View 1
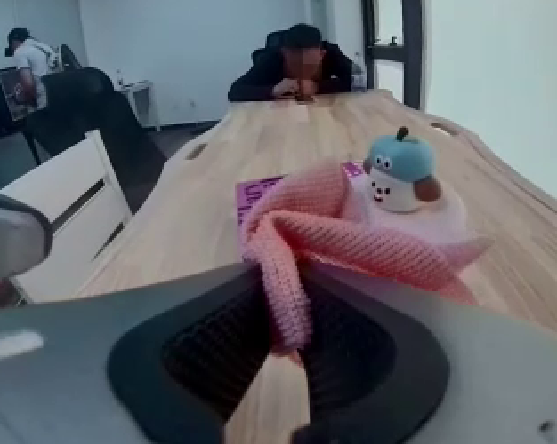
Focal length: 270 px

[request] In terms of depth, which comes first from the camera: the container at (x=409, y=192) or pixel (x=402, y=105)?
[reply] the container at (x=409, y=192)
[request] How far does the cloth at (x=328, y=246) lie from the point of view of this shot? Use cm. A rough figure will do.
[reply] 12 cm
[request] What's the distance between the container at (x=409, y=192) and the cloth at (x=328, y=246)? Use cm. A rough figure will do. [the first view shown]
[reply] 4 cm
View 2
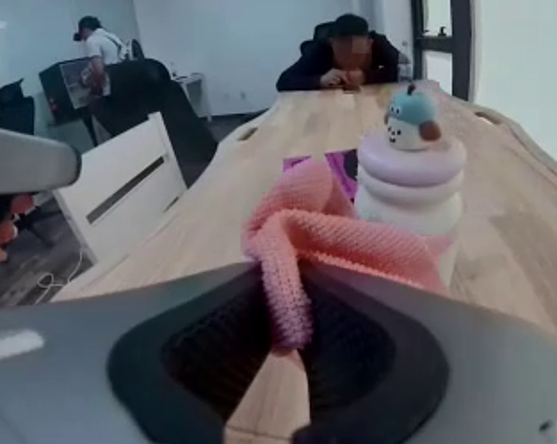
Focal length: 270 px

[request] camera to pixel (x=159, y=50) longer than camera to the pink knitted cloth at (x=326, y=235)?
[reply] yes
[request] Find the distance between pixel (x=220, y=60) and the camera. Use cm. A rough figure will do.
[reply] 314 cm
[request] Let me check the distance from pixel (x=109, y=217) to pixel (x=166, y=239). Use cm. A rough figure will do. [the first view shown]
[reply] 34 cm
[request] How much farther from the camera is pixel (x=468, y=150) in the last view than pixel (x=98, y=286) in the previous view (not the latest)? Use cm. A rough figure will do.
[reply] 13 cm
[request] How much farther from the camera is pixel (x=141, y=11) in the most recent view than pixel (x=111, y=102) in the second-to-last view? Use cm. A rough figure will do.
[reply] 185 cm
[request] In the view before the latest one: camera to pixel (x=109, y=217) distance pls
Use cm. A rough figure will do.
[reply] 62 cm
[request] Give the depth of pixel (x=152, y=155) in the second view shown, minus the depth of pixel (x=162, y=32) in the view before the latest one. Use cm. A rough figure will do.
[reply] -205 cm
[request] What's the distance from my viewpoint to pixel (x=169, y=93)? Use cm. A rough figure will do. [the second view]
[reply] 113 cm
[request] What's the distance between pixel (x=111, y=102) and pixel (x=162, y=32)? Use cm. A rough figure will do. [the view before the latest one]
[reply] 261 cm
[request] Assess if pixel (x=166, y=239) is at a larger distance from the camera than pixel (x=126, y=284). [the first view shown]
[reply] yes
